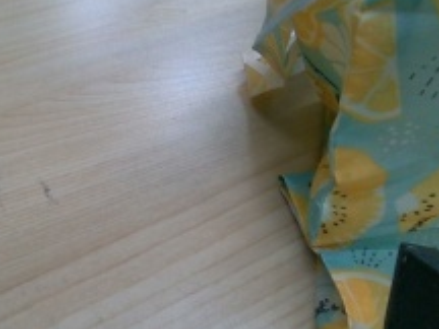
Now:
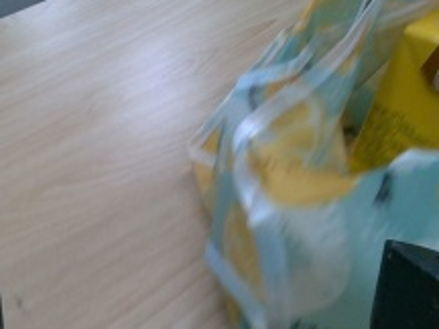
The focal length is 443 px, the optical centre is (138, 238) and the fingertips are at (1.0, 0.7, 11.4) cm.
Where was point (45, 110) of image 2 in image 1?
[98, 13]
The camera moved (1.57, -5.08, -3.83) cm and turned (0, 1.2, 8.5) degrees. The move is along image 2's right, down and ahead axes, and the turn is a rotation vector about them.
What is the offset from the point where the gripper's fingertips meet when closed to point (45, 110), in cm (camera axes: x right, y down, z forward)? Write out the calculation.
Match in image 1: (98, 13)
Lens distortion: small
With the camera's turn undone = (98, 13) rotated by (0, -1.2, -8.5) degrees = (56, 21)
Parallax in y = 21 - 110 = -89 px
Pixels from centre = 21 - 238 = -217 px
Depth = (focal length * move down - pixels from centre * move ahead) / parallax = (443 * (-5.08) - (-217) * (-3.83)) / (-89) = (-2250.44 - 831.11) / (-89) = -3081.55 / (-89) = 34.6 cm
Right of the camera = (x - centre x) * depth / focal length = (45 - 138) * 34.6 / 443 = -7.3 cm
Down from the camera = (y - centre y) * depth / focal length = (110 - 238) * 34.6 / 443 = -10.0 cm
From the fingertips = (right, down, depth) - fingertips = (-7.3, -10.0, 34.6) - (1.0, 0.7, 11.4) = (-8.3, -10.7, 23.2) cm
Would the fingertips close on that exact spot? no
